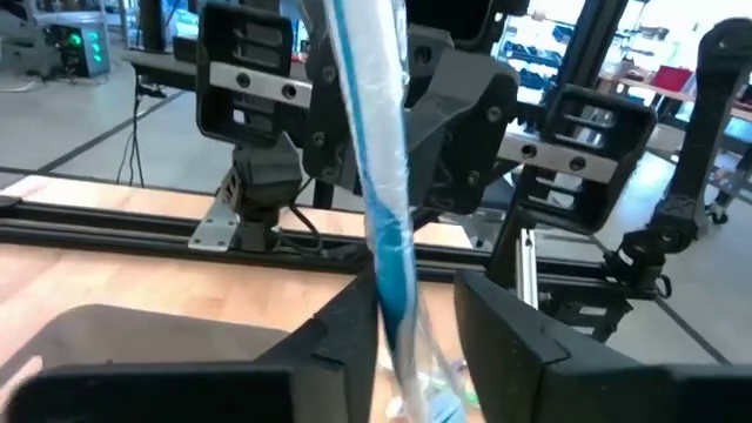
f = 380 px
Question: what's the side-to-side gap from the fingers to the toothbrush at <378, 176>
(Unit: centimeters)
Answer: left 1.0 centimeters

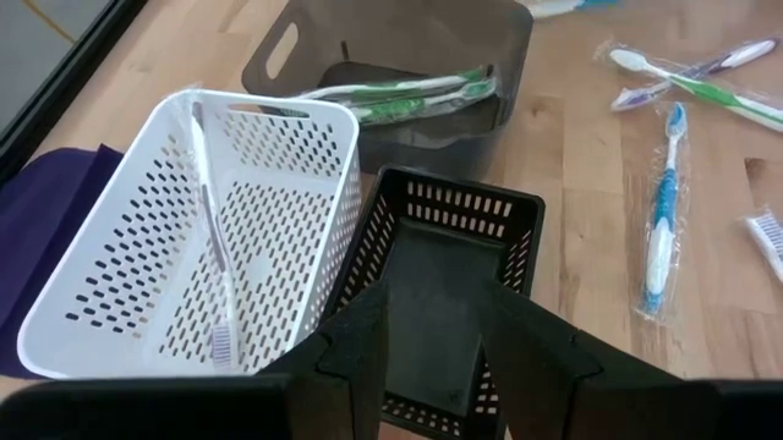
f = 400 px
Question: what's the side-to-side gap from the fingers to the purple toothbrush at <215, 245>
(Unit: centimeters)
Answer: left 13.2 centimeters

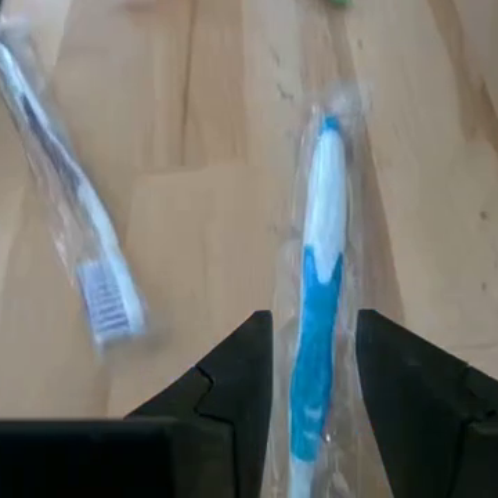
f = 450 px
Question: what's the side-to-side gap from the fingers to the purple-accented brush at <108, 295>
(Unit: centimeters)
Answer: left 6.1 centimeters

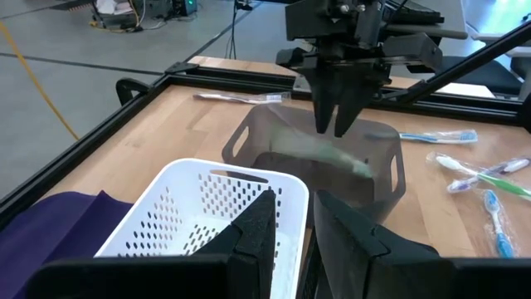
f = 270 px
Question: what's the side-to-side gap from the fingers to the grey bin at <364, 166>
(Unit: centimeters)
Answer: right 12.7 centimeters

